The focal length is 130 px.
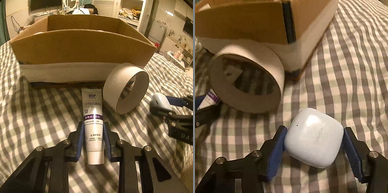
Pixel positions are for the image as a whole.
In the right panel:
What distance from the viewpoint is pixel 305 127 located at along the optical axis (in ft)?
0.335

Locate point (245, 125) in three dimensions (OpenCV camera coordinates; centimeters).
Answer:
(-5.7, 3.4, 14.5)

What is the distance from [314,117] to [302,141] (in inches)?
0.92

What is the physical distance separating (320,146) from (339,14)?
0.258 m

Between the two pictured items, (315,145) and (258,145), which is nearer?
(315,145)

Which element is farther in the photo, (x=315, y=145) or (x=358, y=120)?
(x=358, y=120)

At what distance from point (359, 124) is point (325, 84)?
6.2cm

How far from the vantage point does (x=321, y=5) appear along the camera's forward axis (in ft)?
0.396

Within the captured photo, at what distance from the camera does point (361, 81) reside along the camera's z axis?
14.5 centimetres

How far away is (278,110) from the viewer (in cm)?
14.4

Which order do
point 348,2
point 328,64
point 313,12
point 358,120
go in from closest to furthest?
point 313,12, point 358,120, point 328,64, point 348,2

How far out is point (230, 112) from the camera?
0.151m

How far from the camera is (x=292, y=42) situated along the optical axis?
0.352ft

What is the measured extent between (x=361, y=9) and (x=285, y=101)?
0.966ft

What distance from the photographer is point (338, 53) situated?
0.540ft

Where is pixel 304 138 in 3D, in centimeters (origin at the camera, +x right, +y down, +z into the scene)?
(0.9, 3.3, 9.8)

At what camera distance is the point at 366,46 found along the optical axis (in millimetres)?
168
